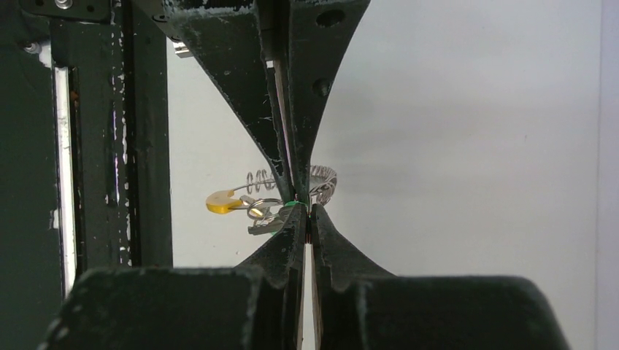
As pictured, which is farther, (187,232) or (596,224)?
(596,224)

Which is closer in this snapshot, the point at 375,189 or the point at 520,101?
the point at 375,189

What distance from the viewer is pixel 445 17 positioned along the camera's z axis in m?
0.443

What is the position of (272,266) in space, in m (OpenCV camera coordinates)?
(-0.010, 0.023, 0.077)

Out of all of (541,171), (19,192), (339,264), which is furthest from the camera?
(541,171)

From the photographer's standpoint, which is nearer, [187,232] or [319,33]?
[319,33]

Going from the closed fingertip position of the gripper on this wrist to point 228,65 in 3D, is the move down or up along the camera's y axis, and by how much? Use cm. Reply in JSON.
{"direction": "up", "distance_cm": 5.1}

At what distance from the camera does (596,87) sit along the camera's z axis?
54.4cm

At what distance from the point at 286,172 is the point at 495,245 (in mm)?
463

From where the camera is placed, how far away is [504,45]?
1.571 ft

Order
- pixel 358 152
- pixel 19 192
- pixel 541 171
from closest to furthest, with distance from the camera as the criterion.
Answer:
pixel 19 192, pixel 358 152, pixel 541 171

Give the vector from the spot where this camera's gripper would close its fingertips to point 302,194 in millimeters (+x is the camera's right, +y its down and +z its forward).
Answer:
(-3, -8, 0)

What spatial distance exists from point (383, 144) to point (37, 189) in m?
0.382

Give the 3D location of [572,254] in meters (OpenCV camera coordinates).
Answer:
(0.452, 0.137, 0.539)

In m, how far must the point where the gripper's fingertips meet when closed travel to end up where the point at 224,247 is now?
0.239

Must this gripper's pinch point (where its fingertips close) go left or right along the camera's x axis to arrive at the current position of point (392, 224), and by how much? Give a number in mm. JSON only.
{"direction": "right", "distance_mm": 111}

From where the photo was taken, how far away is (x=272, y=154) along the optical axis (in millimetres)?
137

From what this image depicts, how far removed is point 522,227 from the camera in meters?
0.502

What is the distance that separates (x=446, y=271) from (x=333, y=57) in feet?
1.445

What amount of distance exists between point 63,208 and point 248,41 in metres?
0.320

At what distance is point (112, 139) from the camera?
1.040 ft

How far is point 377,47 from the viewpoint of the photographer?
412 mm

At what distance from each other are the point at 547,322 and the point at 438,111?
17.88 inches

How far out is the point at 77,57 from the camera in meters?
0.305

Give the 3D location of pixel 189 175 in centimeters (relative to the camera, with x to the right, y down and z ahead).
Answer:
(-13.5, 0.0, 34.3)

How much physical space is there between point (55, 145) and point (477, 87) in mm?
532

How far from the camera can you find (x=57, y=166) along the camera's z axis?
0.987 ft
